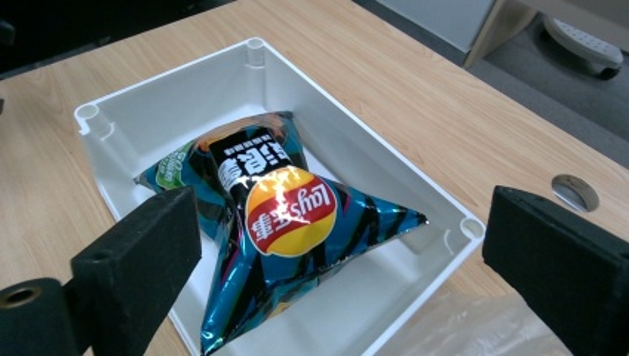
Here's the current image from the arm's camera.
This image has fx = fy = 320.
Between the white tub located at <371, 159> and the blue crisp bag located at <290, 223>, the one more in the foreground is the blue crisp bag.
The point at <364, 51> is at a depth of 47.8 cm.
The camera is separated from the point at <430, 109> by 41.7 cm.
